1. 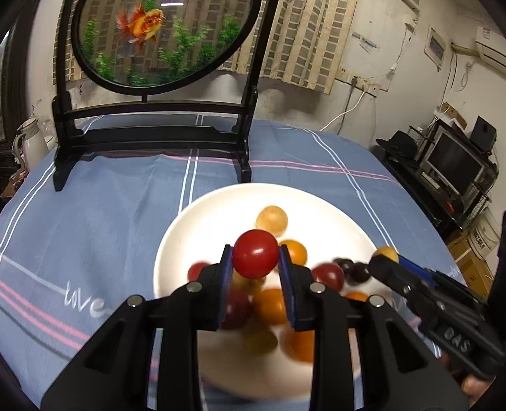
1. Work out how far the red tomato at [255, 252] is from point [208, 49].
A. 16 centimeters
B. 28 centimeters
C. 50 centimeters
B
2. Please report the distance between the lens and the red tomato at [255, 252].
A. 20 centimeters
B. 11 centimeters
B
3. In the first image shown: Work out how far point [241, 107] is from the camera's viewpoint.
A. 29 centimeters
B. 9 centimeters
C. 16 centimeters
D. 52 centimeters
A
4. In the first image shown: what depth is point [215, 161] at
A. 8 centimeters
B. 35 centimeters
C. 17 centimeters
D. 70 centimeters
B
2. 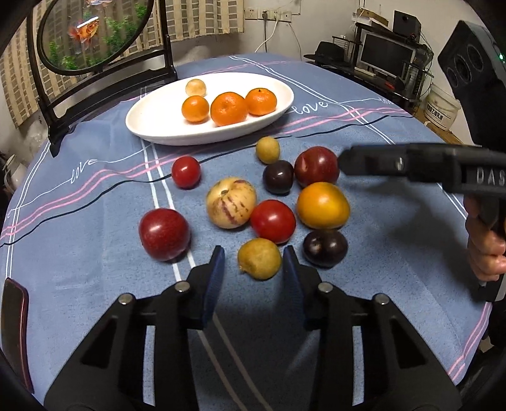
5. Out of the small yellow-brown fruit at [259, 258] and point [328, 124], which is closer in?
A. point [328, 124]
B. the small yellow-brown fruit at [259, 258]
B
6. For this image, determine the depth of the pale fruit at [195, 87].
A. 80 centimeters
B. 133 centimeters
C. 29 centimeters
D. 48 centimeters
C
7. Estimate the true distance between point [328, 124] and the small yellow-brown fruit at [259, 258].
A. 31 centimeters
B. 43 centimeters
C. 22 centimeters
C
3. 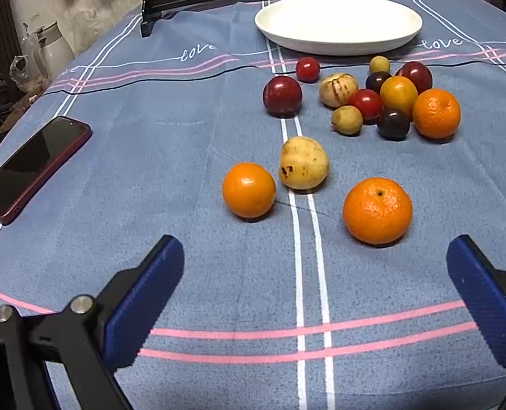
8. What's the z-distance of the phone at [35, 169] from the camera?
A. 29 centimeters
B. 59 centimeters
A
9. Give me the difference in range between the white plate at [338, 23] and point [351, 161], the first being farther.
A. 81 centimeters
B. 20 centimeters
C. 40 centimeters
B
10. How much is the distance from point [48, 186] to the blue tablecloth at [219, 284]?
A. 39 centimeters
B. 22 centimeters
B
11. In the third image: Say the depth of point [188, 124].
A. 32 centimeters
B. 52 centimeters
A
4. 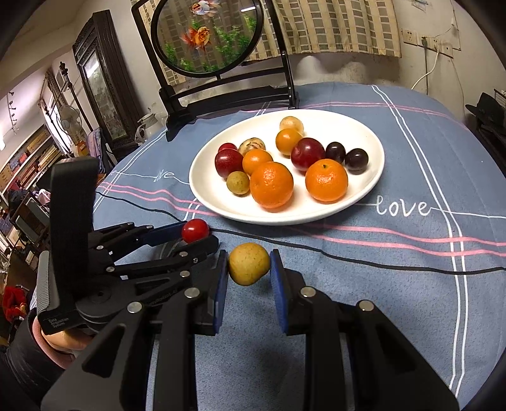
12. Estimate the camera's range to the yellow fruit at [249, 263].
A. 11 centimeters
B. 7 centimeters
A
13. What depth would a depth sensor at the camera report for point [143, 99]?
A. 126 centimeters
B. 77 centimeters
A
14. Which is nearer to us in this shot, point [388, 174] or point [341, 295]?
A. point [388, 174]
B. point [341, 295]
B
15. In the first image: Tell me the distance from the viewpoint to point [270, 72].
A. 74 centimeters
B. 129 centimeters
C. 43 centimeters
A
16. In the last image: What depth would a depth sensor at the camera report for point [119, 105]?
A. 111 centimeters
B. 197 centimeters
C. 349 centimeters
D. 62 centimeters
A
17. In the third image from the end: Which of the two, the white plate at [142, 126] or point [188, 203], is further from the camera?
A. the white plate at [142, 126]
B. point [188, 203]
A
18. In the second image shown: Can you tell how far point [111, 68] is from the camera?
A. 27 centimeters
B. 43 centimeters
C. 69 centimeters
A
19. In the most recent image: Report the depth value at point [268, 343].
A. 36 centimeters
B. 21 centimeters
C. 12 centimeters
C
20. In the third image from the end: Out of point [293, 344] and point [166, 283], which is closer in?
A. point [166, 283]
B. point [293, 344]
B
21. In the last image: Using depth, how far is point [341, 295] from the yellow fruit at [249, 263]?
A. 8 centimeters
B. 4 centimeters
A
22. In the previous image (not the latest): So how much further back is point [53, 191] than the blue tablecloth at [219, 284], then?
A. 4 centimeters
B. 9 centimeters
B
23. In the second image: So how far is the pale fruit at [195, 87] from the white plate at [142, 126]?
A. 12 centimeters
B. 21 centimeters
A
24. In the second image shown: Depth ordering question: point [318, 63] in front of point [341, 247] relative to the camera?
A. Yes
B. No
B
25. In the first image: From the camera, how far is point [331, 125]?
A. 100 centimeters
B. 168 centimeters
A
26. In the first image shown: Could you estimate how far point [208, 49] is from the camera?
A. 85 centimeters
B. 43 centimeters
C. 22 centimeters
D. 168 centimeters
C
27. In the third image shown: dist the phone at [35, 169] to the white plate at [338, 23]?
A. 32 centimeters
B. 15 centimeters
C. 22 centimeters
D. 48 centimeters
D
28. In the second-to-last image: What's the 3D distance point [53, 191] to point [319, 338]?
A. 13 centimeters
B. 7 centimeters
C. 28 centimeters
C
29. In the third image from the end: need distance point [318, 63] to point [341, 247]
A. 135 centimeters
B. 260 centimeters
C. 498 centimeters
A
